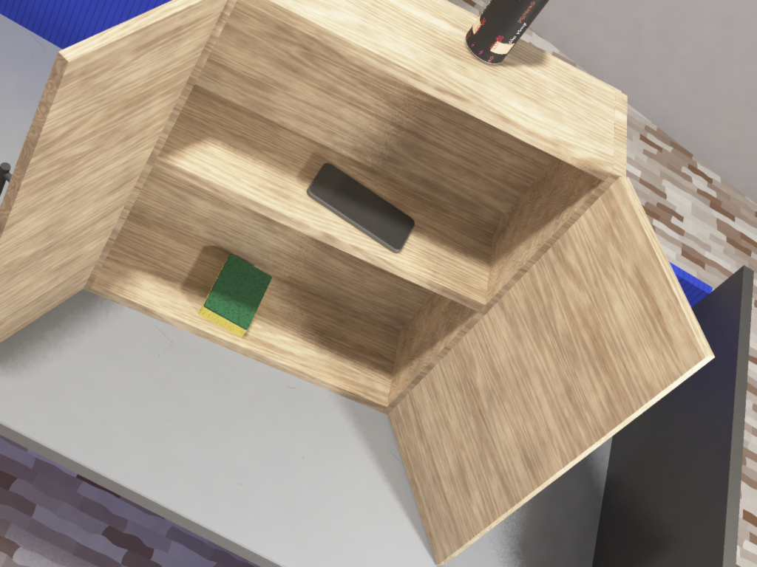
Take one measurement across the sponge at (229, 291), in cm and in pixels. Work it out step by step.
Real size ≈ 7.3 cm
Edge pixels: (214, 284), (258, 306)
Size in the image = √((258 - 214)² + (306 - 284)²) = 49 px
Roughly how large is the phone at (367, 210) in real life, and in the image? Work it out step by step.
Real size ≈ 14.9 cm
Edge pixels: (315, 176), (408, 238)
Size in the image = √((408 - 315)² + (238 - 176)²) = 112 px
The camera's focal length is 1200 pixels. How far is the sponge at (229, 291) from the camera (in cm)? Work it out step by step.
Depth = focal length · real size / size in the image = 1200 · 7.3 / 49 = 178.8 cm
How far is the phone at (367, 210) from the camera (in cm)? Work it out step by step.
Depth = focal length · real size / size in the image = 1200 · 14.9 / 112 = 159.6 cm
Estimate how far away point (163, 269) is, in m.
1.773
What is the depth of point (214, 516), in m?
1.607
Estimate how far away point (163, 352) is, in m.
1.714
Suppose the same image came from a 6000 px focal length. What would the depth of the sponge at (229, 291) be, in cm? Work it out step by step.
Depth = focal length · real size / size in the image = 6000 · 7.3 / 49 = 893.9 cm
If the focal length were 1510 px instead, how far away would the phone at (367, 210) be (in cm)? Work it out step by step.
Depth = focal length · real size / size in the image = 1510 · 14.9 / 112 = 200.9 cm
